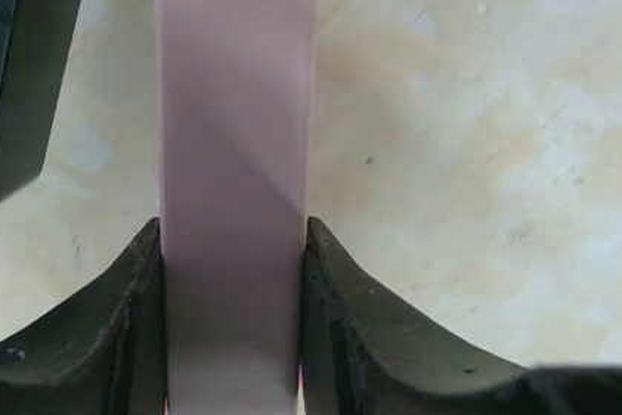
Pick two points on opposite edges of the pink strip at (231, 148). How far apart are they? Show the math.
Physical span: about 2.7 cm
Edge pixels: (163, 148), (308, 148)
Span in pixels = 308 - 163 = 145 px
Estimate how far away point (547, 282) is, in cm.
15.7
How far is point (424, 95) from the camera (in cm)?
14.8
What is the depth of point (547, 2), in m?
0.136
